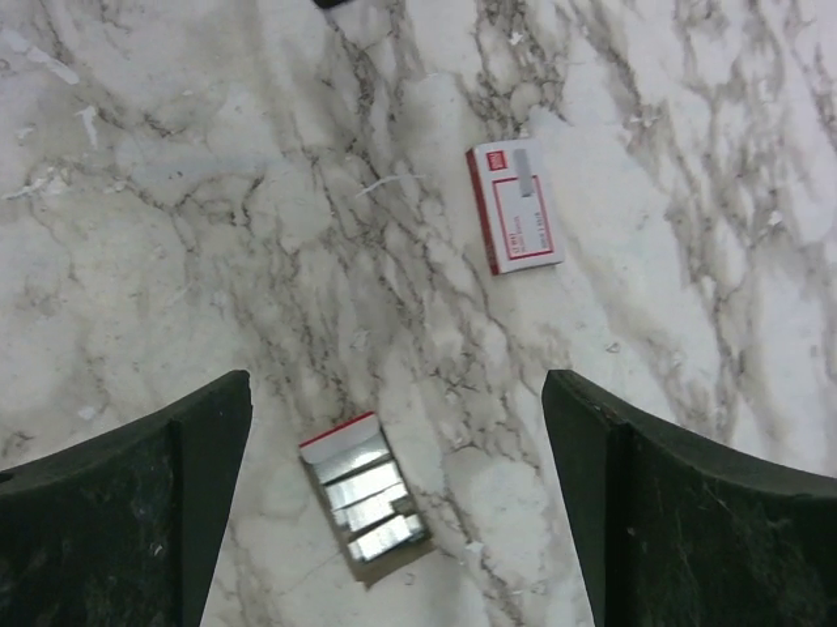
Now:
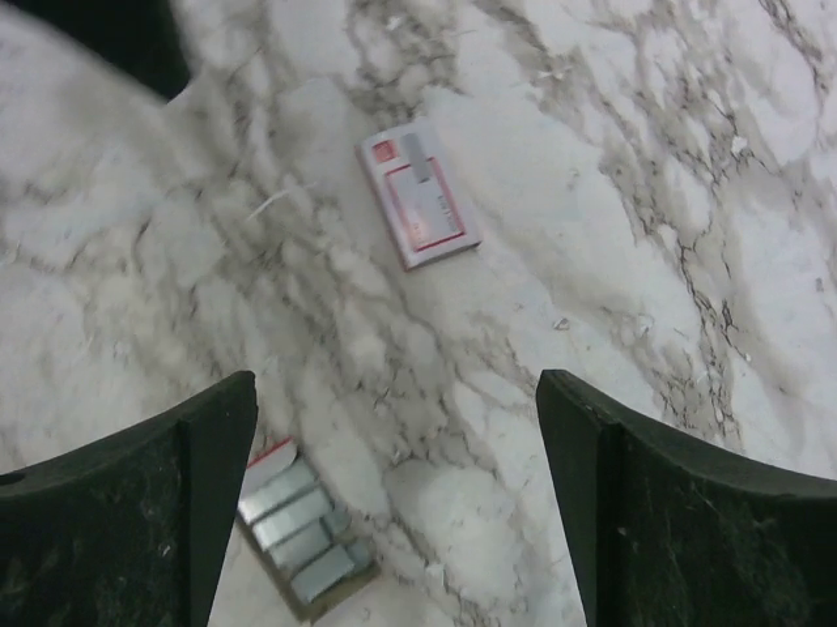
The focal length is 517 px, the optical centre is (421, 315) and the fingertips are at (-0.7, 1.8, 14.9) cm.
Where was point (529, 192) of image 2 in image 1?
[606, 224]
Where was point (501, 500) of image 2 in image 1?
[539, 494]
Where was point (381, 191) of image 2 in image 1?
[486, 196]
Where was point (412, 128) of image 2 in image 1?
[523, 144]
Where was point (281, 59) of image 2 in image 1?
[410, 47]
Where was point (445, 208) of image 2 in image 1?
[540, 225]
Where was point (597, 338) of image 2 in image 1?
[638, 365]
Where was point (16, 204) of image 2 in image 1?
[132, 131]
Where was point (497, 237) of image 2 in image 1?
[574, 259]
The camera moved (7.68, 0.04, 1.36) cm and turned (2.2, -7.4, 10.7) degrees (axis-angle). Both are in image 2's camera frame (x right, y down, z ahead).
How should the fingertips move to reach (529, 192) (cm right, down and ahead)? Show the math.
Match in image 1: (606, 224)
Lens distortion: small
With the camera's turn undone = (606, 224) rotated by (-2.2, 7.4, -10.7) degrees = (664, 199)
Shift in x = 664 - 529 = 135 px
Pixels from centre = 664 - 421 = 243 px
Depth = (focal length * move right - pixels from centre * move ahead) / shift = (517 * 7.68 - 243 * 1.36) / 135 = (3970.56 - 330.48) / 135 = 3640.08 / 135 = 27.0 cm
Right of the camera = (x - centre x) * depth / focal length = (529 - 421) * 27.0 / 517 = 5.6 cm
Down from the camera = (y - centre y) * depth / focal length = (192 - 315) * 27.0 / 517 = -6.4 cm
From the fingertips = (right, down, depth) - fingertips = (5.6, -6.4, 27.0) - (-0.7, 1.8, 14.9) = (6.3, -8.2, 12.1) cm
Between the fingers? no
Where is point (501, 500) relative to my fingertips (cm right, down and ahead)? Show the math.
Match in image 1: (539, 494)
Lens distortion: small
With the camera's turn undone = (539, 494) rotated by (-2.2, 7.4, -10.7) degrees = (649, 492)
Shift in x = 649 - 501 = 148 px
Pixels from centre = 649 - 421 = 228 px
Depth = (focal length * move right - pixels from centre * move ahead) / shift = (517 * 7.68 - 228 * 1.36) / 148 = (3970.56 - 310.08) / 148 = 3660.48 / 148 = 24.7 cm
Right of the camera = (x - centre x) * depth / focal length = (501 - 421) * 24.7 / 517 = 3.8 cm
Down from the camera = (y - centre y) * depth / focal length = (500 - 315) * 24.7 / 517 = 8.8 cm
From the fingertips = (right, down, depth) - fingertips = (3.8, 8.8, 24.7) - (-0.7, 1.8, 14.9) = (4.5, 7.0, 9.8) cm
Between the fingers? no
